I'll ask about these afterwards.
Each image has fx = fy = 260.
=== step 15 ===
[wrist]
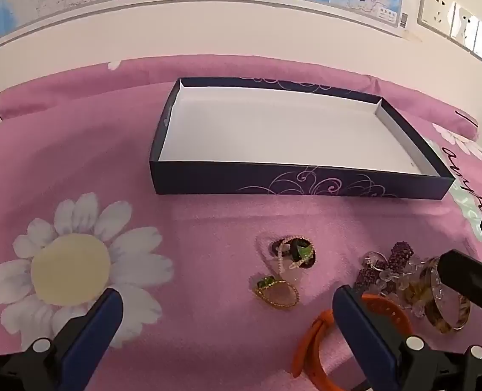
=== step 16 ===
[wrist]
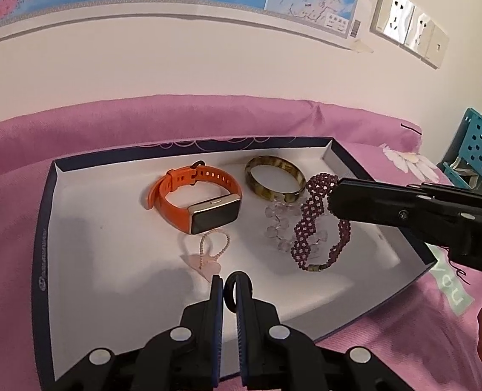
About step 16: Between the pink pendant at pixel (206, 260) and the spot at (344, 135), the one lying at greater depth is the spot at (344, 135).
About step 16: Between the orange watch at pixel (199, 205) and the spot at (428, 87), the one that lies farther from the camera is the spot at (428, 87).
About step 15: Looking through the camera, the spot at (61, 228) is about 6 inches away.
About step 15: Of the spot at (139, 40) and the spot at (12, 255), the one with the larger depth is the spot at (139, 40).
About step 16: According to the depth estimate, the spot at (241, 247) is 7 inches from the camera.
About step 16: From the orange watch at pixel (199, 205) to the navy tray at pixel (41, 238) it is 4 inches.
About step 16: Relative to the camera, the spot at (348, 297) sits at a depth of 7 inches.
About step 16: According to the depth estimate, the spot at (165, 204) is 7 inches from the camera.
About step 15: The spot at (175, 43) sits 14 inches from the camera.
